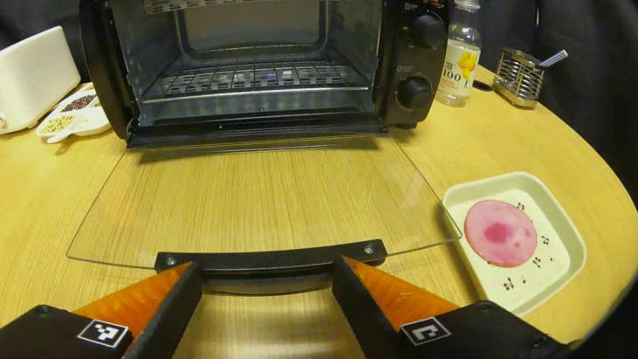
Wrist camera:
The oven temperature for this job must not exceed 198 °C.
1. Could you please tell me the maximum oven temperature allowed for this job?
The maximum oven temperature allowed is 198 °C.
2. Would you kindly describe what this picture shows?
A gripper with orange and black fingers is at the handle of a toaster oven's open glass door on a wooden table, with a dish holding a pink round item to the right and a bottle and other items behind.
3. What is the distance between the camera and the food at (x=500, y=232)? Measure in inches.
7.3 in
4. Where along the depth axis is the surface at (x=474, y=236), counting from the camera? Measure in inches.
7.3 in
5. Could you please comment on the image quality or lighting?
The scene is adequately lit and mostly clear, though the image is slightly soft.
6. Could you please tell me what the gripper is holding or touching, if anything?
The black handle of a glass door
